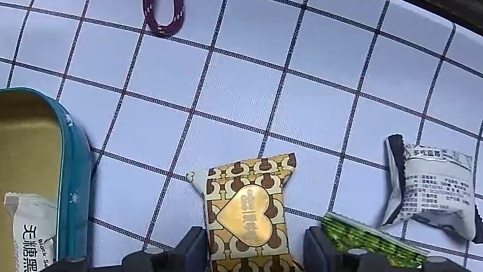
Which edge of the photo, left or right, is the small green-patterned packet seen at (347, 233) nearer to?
right
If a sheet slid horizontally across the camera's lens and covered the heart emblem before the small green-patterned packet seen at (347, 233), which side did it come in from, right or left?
left
